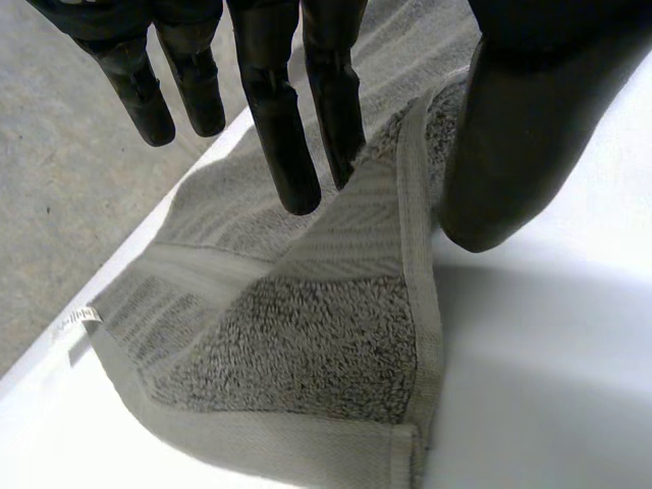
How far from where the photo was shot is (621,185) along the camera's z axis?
0.12m

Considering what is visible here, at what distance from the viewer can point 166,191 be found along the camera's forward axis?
627mm

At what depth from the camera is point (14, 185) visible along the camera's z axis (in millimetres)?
512

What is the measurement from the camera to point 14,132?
0.51m

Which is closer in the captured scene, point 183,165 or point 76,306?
point 76,306

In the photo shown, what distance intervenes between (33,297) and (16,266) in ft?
0.15

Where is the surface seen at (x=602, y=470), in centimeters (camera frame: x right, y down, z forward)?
(5.9, 4.7, 8.5)

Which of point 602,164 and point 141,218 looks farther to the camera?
point 141,218

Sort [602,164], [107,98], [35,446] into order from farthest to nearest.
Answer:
[107,98] → [35,446] → [602,164]

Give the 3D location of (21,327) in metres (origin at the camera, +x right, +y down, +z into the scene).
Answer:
(-0.405, 0.106, 0.526)

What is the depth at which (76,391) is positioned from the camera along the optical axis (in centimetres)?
30.2

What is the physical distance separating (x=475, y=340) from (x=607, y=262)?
0.04 meters

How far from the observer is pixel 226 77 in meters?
0.68

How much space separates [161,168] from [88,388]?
40.9 centimetres

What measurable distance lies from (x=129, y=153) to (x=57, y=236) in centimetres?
15.5

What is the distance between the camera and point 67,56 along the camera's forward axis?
53.7cm

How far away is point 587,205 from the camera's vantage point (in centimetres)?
12.8

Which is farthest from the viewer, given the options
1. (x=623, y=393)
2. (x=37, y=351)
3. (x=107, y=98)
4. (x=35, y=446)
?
(x=107, y=98)

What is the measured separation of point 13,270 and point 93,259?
92mm

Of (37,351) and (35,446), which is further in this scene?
(37,351)

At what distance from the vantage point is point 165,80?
2.018ft

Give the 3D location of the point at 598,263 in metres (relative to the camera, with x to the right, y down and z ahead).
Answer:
(0.078, 0.004, 0.114)

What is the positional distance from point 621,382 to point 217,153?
57.3 centimetres
